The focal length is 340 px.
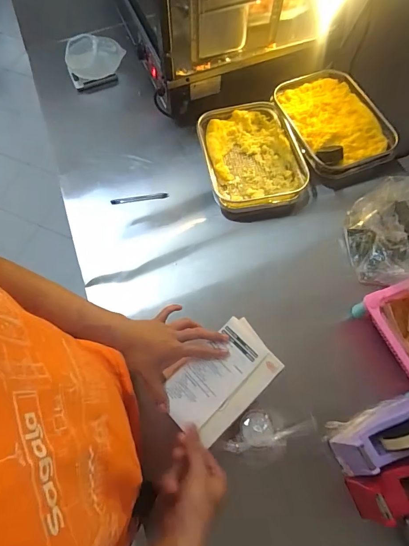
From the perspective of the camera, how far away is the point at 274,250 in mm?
862

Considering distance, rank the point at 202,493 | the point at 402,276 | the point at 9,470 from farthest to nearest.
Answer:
the point at 402,276
the point at 202,493
the point at 9,470

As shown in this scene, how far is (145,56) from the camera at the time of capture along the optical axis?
0.891 m

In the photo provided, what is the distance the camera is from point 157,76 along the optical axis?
84.9cm

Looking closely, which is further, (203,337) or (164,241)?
(164,241)

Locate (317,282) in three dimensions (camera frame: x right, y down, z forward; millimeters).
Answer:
(279, 19, 887)

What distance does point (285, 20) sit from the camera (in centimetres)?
87.2

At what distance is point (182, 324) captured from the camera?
1.921 feet

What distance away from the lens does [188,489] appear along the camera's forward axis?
1.458ft

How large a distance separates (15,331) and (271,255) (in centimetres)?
68.3

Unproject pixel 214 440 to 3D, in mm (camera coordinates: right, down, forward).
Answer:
(12, 238, 518)

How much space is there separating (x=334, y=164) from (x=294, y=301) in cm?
34.9

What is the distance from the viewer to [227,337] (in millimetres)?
574

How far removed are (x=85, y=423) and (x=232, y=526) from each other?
0.637 meters

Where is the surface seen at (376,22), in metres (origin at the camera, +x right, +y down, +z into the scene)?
(0.440, -0.647, 0.880)

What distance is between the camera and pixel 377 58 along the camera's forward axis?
0.960m

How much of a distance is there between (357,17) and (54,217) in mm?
1355

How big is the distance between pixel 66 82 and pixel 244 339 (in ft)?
3.952

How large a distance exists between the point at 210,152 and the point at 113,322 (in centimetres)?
49.8

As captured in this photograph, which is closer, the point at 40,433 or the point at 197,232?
the point at 40,433

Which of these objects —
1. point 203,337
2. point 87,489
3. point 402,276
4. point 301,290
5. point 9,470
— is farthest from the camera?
point 301,290

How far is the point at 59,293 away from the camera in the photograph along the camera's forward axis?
456 millimetres

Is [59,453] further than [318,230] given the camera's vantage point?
No
